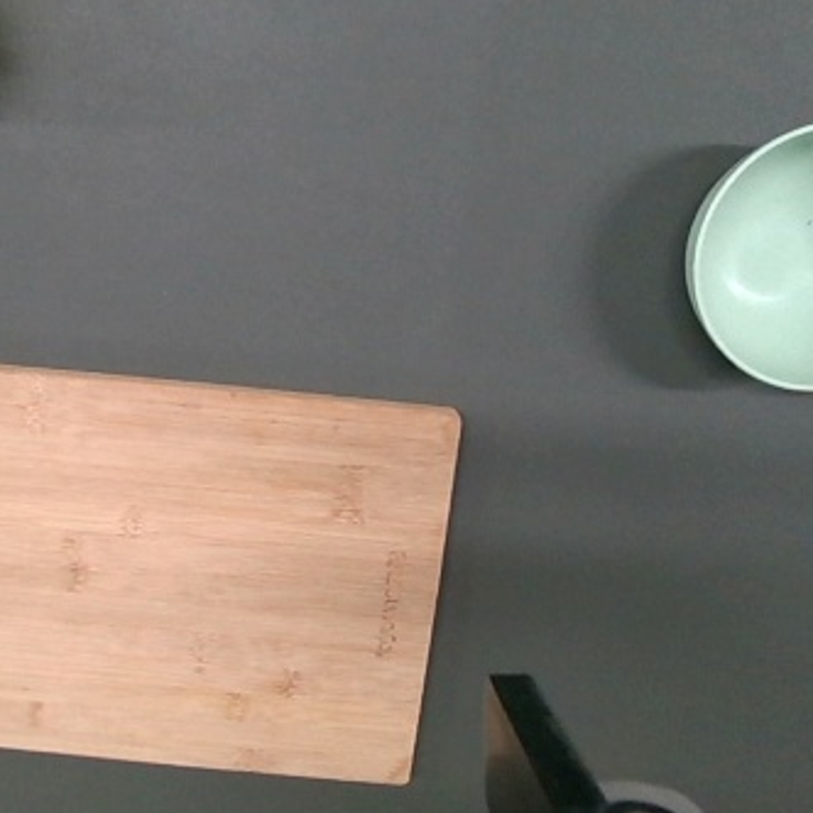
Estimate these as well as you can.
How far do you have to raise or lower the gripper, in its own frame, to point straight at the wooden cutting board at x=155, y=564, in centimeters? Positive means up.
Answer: -8.1
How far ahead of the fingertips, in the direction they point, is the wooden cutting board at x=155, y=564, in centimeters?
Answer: 39.0
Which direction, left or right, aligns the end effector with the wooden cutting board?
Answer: left
